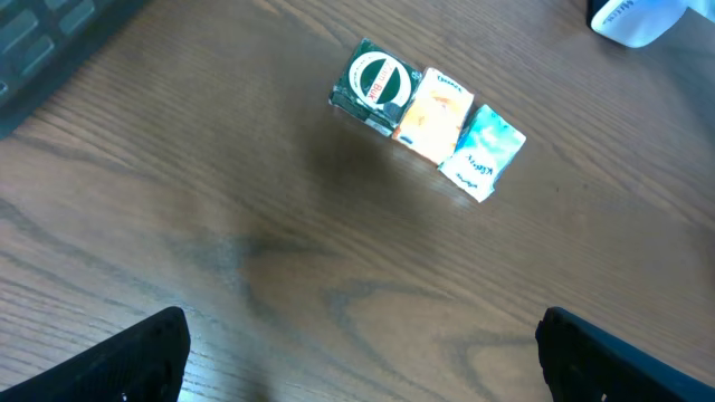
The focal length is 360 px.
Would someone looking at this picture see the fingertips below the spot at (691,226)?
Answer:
yes
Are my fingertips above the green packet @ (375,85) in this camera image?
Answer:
no
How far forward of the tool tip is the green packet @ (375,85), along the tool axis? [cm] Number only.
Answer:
24.8
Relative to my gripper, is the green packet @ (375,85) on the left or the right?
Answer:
right
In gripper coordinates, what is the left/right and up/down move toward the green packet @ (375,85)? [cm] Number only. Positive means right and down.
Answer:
[1.4, -2.6]
